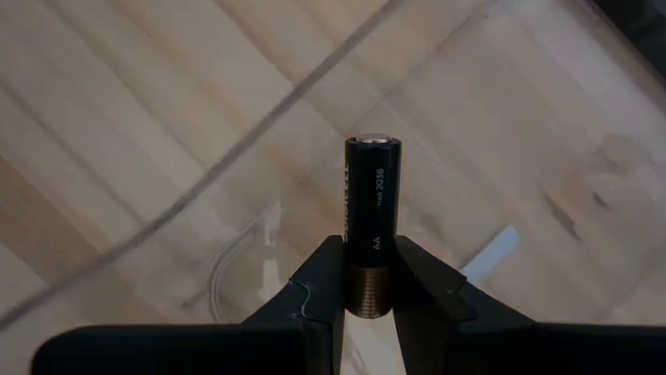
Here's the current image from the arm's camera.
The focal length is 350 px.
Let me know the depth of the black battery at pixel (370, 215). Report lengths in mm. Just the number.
87
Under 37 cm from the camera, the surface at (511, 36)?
Yes.
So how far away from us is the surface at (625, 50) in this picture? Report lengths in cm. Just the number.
16.5
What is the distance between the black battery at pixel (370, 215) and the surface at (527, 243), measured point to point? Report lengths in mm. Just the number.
112
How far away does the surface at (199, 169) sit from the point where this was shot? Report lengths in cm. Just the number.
15.8
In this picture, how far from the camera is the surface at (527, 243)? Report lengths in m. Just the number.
0.162
